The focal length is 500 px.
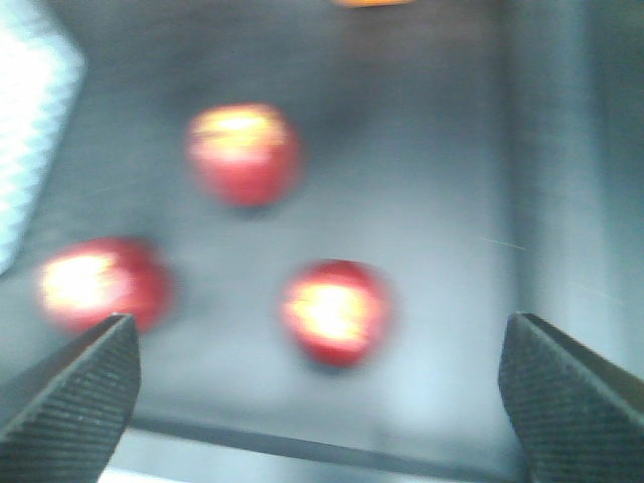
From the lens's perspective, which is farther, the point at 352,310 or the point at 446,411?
the point at 446,411

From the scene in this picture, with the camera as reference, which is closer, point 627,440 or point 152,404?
point 627,440

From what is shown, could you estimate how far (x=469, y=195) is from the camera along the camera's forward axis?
1.319 ft

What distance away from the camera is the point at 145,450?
32.3 cm

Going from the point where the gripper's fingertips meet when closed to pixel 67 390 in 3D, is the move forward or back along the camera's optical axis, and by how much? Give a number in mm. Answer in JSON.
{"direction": "back", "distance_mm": 30}

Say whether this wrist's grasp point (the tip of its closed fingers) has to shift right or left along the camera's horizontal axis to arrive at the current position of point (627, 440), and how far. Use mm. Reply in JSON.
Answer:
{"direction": "right", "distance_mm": 47}

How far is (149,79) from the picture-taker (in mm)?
454

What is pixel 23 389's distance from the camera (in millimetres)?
83

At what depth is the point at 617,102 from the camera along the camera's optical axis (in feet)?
1.133

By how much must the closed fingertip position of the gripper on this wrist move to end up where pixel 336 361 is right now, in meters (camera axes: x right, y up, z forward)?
(0.009, -0.061, 0.213)

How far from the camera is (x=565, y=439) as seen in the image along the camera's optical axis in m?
0.097

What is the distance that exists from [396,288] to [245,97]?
21.3 centimetres

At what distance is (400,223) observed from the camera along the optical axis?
40.1 cm

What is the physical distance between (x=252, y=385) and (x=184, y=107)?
0.245m

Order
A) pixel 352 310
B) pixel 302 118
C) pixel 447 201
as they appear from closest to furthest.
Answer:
1. pixel 352 310
2. pixel 447 201
3. pixel 302 118

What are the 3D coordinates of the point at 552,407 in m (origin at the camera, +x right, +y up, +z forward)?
(0.046, -0.036, 0.101)

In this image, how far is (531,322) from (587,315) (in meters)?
0.240

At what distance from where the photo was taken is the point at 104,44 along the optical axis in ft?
1.534

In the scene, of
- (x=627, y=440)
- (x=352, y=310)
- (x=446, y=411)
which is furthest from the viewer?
(x=446, y=411)

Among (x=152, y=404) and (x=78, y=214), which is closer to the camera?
(x=152, y=404)

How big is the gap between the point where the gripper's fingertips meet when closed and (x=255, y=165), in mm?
250

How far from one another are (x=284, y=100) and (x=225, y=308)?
18.6cm

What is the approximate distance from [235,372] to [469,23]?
1.163 ft

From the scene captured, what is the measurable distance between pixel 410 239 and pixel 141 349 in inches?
8.91

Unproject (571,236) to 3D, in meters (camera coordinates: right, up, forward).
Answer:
(0.162, -0.008, 0.330)

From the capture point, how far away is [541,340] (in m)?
0.104

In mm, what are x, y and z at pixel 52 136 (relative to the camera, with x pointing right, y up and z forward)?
(-230, 76, 431)
